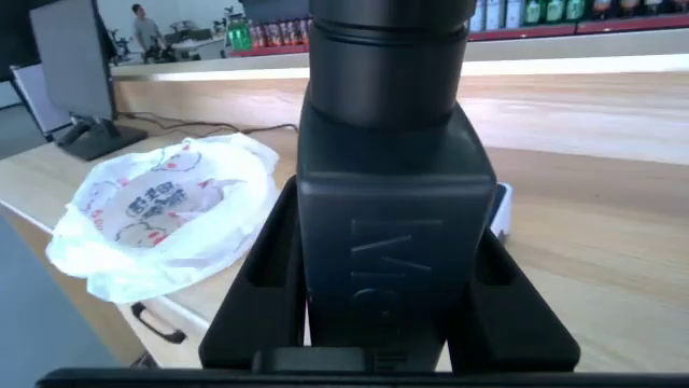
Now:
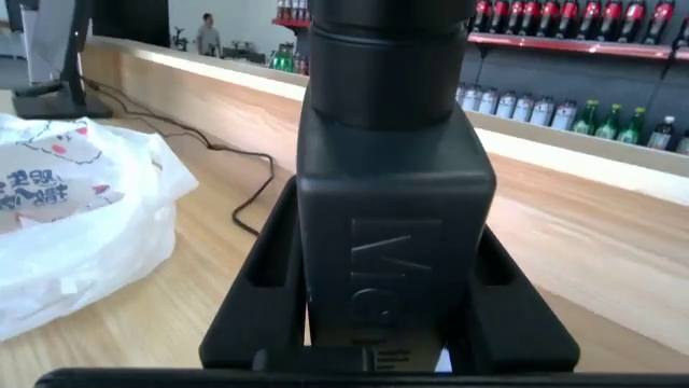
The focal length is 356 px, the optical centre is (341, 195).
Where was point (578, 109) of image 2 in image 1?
out of view
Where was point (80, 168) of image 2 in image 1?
[188, 173]
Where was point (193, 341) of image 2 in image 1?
hidden
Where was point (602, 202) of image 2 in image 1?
[531, 82]
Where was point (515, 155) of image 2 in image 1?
[471, 74]
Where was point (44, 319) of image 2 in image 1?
[249, 248]
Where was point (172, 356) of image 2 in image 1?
hidden
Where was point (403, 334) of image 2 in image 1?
on the gripper
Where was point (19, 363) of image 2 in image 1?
hidden
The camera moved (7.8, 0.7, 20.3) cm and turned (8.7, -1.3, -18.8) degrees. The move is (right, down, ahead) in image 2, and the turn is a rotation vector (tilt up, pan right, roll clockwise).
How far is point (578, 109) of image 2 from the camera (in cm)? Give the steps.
Match in image 1: out of view, so can't triangulate
Depth: about 165.3 cm
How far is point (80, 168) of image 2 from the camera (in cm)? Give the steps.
Match in image 1: (188, 173)
Lens distortion: small
Without the rotation = (188, 173) rotated by (-8.7, 1.3, 18.8) degrees = (205, 180)
Parallax in x = 205 - 80 = 125 px
Pixels from centre = 205 - 341 = -136 px
Depth = (focal length * move right - pixels from centre * move ahead) / parallax = (356 * 7.8 - (-136) * 20.3) / 125 = (2776.8 - (-2760.8)) / 125 = 5537.6 / 125 = 44.3 cm
